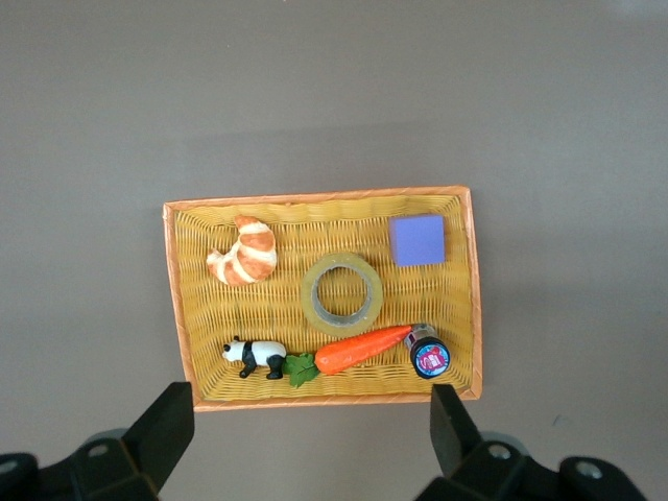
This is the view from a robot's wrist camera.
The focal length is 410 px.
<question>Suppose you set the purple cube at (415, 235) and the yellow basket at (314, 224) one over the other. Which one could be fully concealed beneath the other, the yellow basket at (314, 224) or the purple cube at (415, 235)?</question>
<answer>The purple cube.</answer>
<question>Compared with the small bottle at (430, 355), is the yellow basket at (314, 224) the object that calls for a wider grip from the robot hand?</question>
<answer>Yes.</answer>
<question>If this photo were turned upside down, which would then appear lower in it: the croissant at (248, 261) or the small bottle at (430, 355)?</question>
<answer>The croissant.</answer>
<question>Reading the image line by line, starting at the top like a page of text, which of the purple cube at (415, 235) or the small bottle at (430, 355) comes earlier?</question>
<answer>The purple cube.</answer>
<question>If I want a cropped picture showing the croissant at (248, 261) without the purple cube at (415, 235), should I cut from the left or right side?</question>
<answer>Right.</answer>
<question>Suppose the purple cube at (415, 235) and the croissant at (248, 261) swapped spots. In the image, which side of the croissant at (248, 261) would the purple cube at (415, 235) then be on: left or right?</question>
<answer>Left.</answer>
